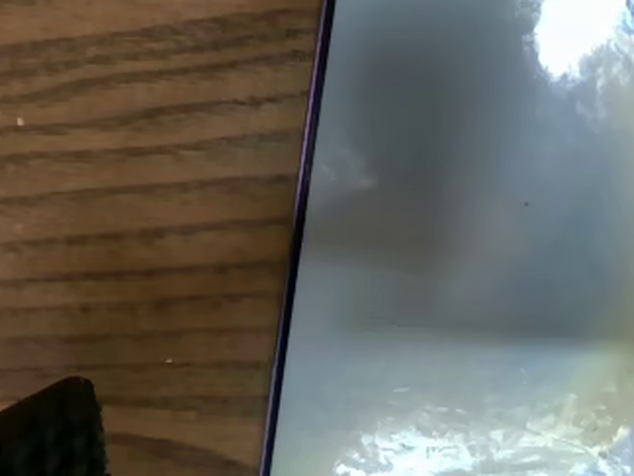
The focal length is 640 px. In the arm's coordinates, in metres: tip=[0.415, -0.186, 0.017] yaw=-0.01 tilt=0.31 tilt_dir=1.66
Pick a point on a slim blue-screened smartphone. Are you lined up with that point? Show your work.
Slim blue-screened smartphone: pixel (544, 189)
Going straight down, the gripper lands at: (408, 369)
Error right in the picture ≈ 0.022 m
Error up in the picture ≈ 0.032 m
Picture right, in the arm's axes = (cos(yaw), sin(yaw)) = (cos(-0.01), sin(-0.01)) = (1.000, -0.010)
Picture up, in the arm's axes = (-sin(yaw), cos(yaw)) = (0.010, 1.000)
Move = error right × picture right + error up × picture up = 0.022 × (1.000, -0.010) + 0.032 × (0.010, 1.000) = (0.022, 0.032) m
Target = tip + move = (0.415, -0.186) + (0.022, 0.032) = (0.437, -0.154) m
Distance to move = √(0.022² + 0.032²) = 0.039 m
Lined up (within 0.02 m)? 0.039 ≥ 0.02, so no
